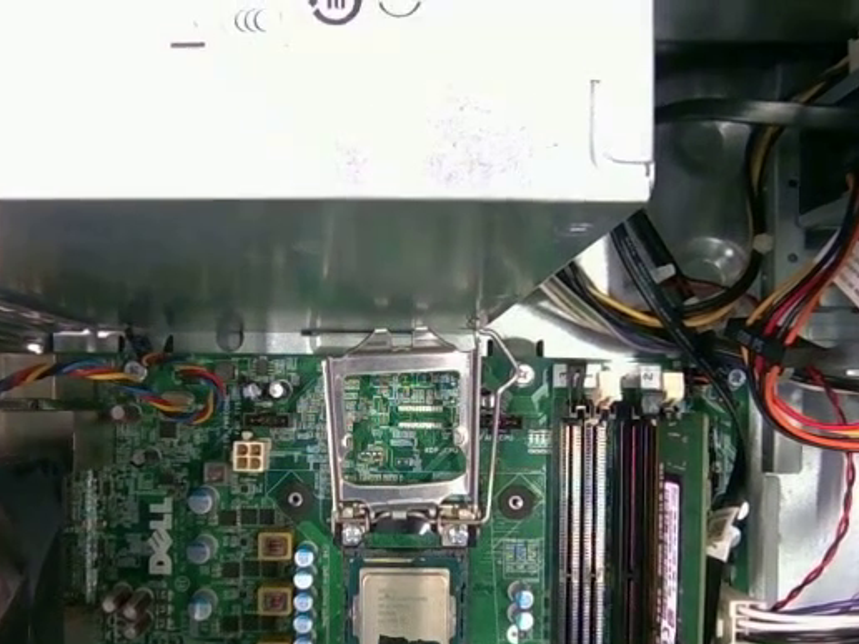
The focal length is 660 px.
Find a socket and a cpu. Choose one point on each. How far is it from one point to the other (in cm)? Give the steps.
Socket: pixel (405, 554), depth ≈ 22.3 cm
Cpu: pixel (405, 614), depth ≈ 22.0 cm
Gap across the image ≈ 1.9 cm
Depth gap = 22.3 - 22.0 = 0.3 cm
Distance = √(gap across the image² + depth gap²) = √(1.9² + 0.3²) = 1.9 cm
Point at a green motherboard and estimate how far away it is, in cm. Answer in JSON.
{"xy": [158, 501], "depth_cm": 22.7}
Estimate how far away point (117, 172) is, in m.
0.09
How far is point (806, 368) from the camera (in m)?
0.21
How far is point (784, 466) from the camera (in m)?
0.23
